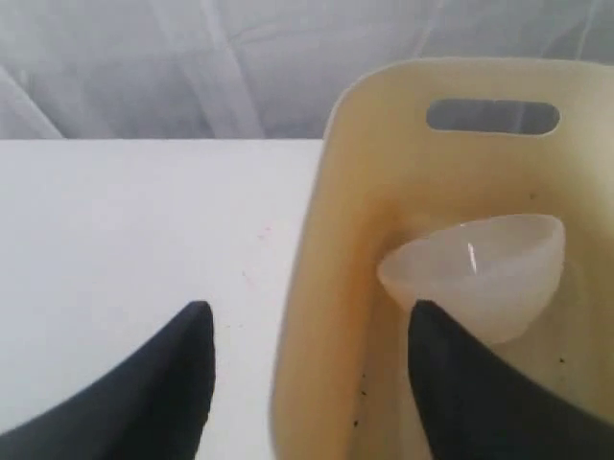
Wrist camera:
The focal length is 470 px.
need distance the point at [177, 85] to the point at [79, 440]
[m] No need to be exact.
0.49
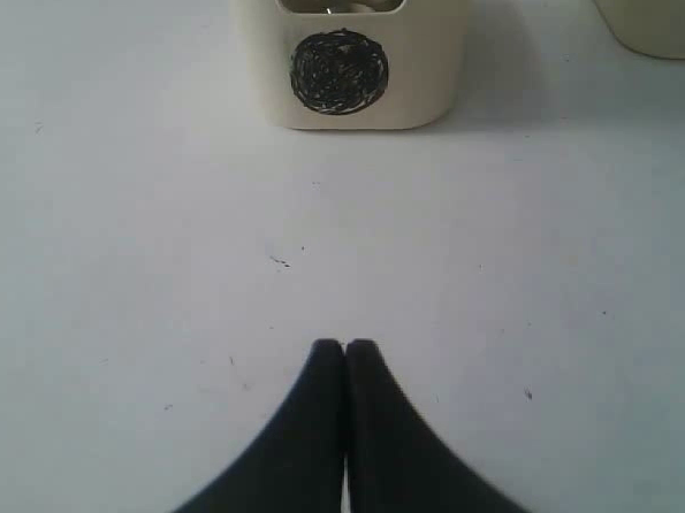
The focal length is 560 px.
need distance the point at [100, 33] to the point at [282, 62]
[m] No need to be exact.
0.29
